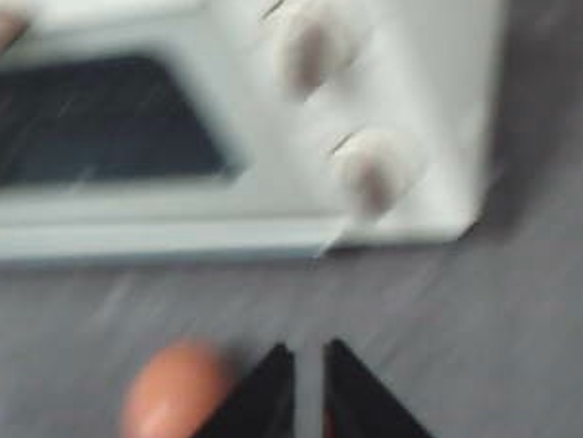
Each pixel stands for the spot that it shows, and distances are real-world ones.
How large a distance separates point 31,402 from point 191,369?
117 millimetres

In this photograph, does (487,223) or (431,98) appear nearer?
(431,98)

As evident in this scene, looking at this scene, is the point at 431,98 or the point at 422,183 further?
the point at 422,183

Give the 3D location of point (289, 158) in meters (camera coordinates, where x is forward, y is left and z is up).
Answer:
(0.389, 0.001, 0.027)

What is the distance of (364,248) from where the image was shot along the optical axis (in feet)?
1.479

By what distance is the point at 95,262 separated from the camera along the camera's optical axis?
0.520m

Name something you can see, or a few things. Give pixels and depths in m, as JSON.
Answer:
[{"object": "egg", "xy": [176, 404], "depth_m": 0.386}]

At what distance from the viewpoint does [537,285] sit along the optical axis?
399 mm

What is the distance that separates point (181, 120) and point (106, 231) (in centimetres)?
11.4

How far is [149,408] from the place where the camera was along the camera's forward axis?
387 millimetres

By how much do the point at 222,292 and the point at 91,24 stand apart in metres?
0.173

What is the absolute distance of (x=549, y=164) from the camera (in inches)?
17.47

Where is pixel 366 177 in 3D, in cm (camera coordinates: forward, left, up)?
(35.8, -3.1, 1.7)

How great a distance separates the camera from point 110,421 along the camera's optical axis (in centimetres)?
43.8

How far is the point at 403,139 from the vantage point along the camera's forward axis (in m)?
0.356

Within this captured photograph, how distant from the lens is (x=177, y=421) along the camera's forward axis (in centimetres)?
38.2

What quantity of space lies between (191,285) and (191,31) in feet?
0.587
